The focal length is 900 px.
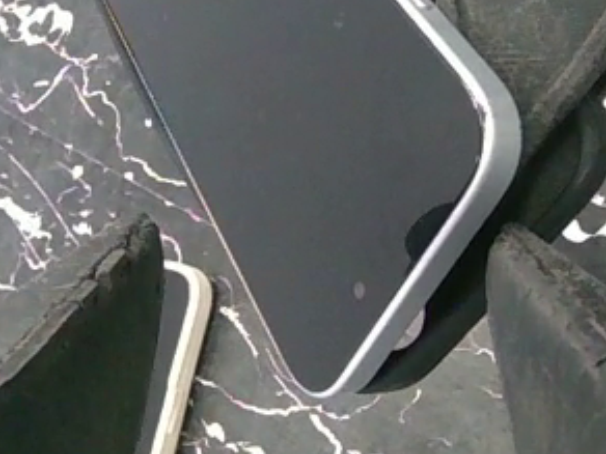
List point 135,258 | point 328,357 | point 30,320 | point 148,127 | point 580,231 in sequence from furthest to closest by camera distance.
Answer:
point 148,127, point 580,231, point 328,357, point 135,258, point 30,320

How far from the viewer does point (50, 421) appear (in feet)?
0.305

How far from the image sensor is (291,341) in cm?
17.4

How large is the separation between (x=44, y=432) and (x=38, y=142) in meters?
0.395

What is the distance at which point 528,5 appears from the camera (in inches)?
5.29

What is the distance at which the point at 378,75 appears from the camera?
0.151 meters

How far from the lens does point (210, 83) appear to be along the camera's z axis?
0.196 meters

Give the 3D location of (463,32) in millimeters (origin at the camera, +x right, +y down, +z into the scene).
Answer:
(26, -32, 142)

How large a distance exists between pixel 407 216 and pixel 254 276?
0.048 meters

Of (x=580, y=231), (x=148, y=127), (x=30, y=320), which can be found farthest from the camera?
(x=148, y=127)

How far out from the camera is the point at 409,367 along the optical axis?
0.168m

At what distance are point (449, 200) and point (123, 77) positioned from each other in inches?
12.79

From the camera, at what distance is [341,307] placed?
0.527 ft

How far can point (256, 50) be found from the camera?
0.181 meters

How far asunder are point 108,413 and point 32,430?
2.8cm

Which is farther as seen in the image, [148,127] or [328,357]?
[148,127]

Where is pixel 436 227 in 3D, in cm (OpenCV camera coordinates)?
(2.1, 0.0, 14.1)

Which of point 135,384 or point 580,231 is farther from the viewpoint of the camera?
point 580,231

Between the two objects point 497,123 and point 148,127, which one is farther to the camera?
point 148,127

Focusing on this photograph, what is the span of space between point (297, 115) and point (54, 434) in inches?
3.54

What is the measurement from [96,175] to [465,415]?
0.218 metres

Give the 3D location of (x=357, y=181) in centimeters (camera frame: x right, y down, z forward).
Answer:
(1.0, -0.8, 15.6)

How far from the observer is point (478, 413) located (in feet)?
0.992
